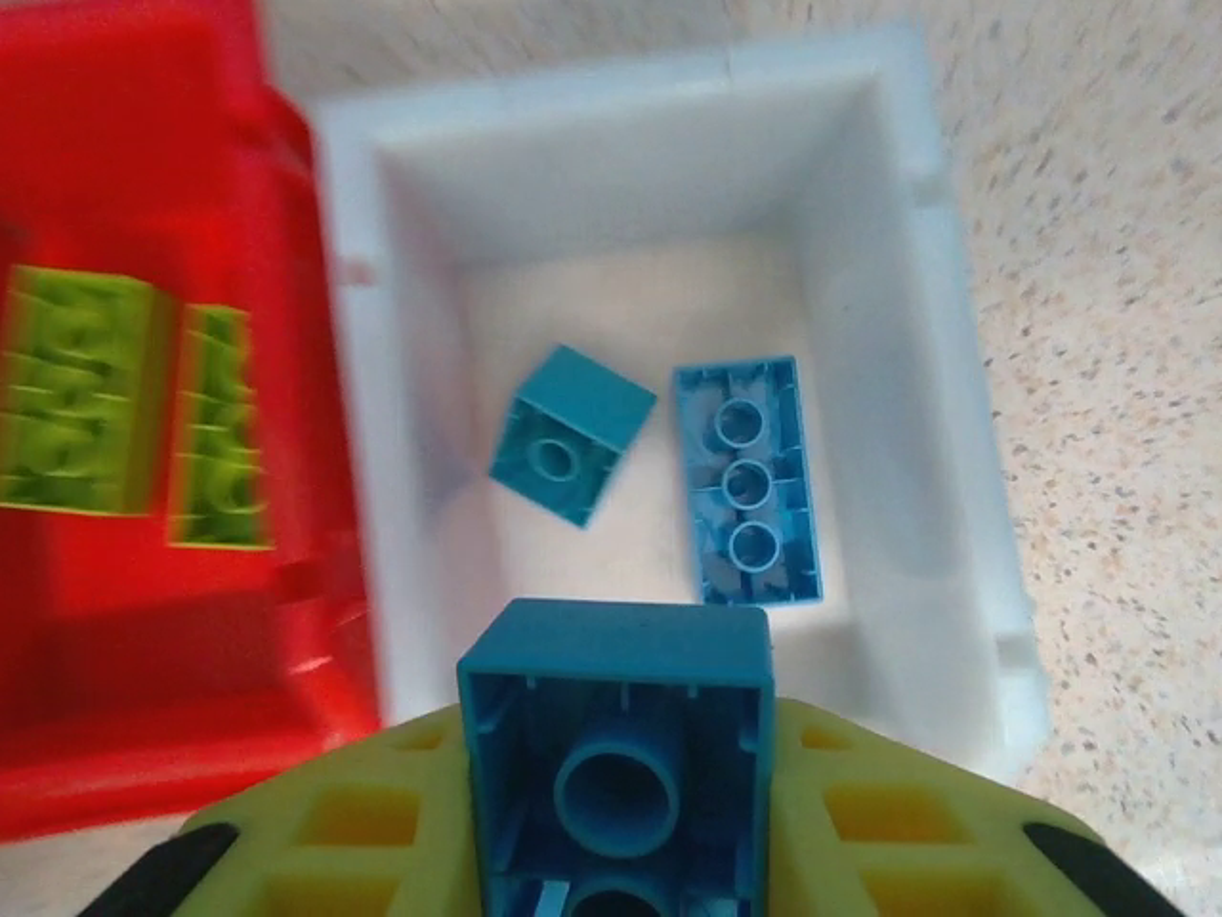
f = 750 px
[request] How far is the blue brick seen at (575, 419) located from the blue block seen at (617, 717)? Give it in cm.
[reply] 11.9
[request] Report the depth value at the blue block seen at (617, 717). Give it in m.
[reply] 0.074
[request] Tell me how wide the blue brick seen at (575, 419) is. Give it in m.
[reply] 0.031
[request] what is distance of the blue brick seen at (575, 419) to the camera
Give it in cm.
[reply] 18.6
